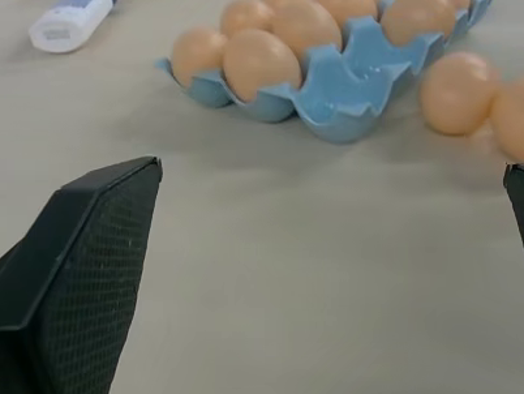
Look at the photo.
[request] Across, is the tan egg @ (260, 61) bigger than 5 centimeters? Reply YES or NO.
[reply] NO
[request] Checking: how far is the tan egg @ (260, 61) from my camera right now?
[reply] The depth of the tan egg @ (260, 61) is 26.5 centimeters.
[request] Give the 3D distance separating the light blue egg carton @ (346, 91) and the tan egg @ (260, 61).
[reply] The light blue egg carton @ (346, 91) and the tan egg @ (260, 61) sit about 4.8 centimeters from each other.
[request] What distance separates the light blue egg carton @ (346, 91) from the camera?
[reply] The z-distance from the camera to the light blue egg carton @ (346, 91) is 27.0 centimeters.
